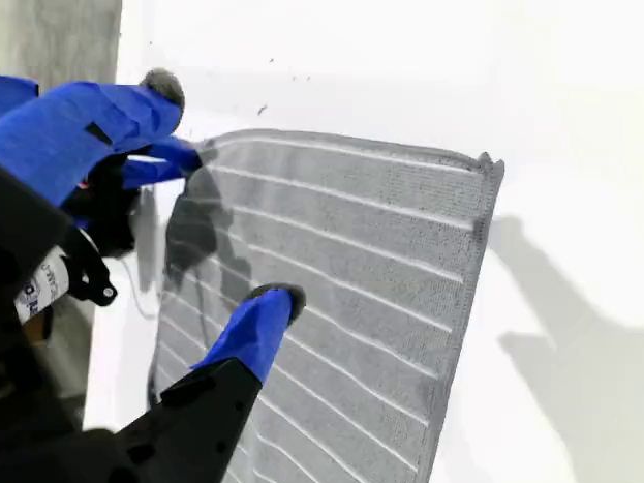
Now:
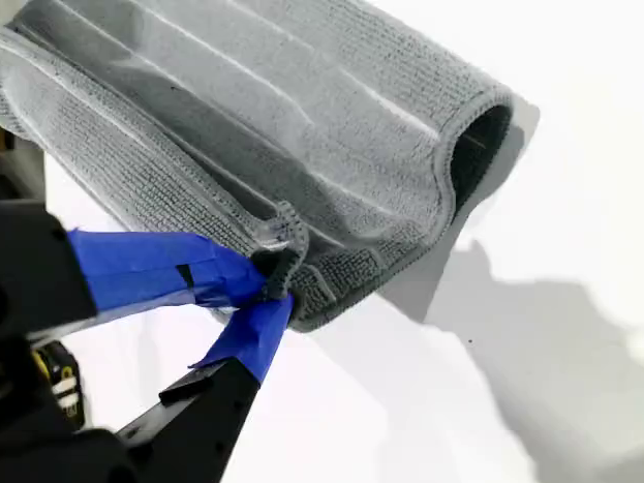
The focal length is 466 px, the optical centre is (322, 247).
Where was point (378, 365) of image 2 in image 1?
out of view
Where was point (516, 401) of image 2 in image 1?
out of view
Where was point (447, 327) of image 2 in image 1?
out of view
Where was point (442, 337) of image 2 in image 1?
out of view
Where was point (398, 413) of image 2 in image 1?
out of view
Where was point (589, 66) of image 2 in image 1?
out of view
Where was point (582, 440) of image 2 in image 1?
out of view
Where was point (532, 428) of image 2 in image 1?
out of view
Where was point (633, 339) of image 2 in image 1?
out of view
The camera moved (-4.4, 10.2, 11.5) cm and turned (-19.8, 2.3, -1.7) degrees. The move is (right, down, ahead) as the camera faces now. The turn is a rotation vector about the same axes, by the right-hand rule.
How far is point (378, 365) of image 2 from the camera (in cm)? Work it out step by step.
Same point in image 1: out of view, so can't triangulate
Depth by eye ≈ 24.0 cm
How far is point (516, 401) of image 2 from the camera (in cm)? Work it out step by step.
Same point in image 1: out of view, so can't triangulate
Depth by eye ≈ 19.1 cm
